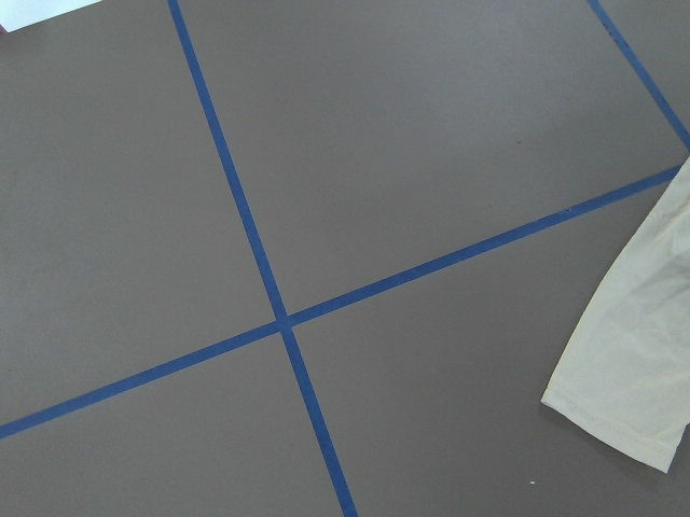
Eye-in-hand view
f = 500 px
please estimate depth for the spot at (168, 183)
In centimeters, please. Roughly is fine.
around 47 centimeters
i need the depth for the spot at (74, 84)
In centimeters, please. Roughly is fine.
around 50 centimeters
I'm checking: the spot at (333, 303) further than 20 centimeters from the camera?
yes
